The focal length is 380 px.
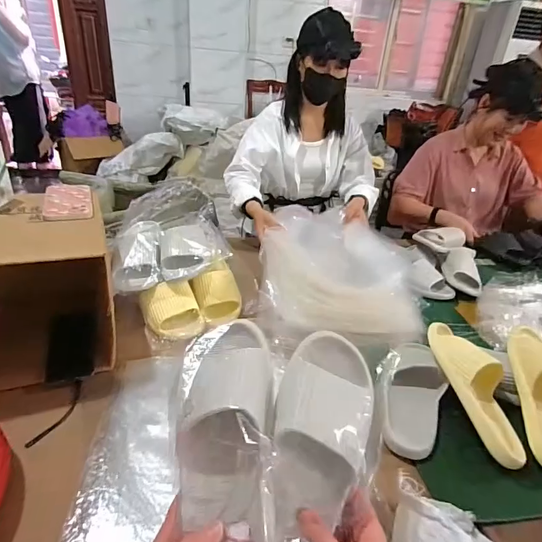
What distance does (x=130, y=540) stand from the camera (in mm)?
469

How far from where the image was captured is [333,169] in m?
1.433

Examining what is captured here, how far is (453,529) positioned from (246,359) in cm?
31.7

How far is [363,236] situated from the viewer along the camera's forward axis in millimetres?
1056

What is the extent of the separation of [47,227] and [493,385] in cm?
84.0

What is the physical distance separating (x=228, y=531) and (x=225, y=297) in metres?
0.556

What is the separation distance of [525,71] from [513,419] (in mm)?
1324

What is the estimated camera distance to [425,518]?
0.471 m

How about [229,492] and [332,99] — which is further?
[332,99]

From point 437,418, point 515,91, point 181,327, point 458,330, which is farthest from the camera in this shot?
point 515,91

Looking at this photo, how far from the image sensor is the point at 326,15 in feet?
3.918

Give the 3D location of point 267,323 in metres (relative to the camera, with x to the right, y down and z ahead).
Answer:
(-0.008, 0.119, 0.858)

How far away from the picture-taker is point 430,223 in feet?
5.161

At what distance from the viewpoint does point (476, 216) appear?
1721 mm

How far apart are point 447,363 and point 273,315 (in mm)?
371

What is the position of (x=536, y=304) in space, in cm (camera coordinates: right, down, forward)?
(73.8, 9.4, 105.3)

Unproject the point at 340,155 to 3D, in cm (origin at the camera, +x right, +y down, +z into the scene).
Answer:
(26.1, -43.6, 143.9)

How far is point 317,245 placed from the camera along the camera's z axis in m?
1.225

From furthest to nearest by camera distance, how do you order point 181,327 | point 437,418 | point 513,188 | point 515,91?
point 513,188 → point 515,91 → point 181,327 → point 437,418

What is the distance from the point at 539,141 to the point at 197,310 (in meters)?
1.991

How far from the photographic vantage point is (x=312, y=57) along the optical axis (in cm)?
124.8

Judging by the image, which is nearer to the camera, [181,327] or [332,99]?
[181,327]

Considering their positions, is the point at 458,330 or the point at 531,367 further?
the point at 458,330
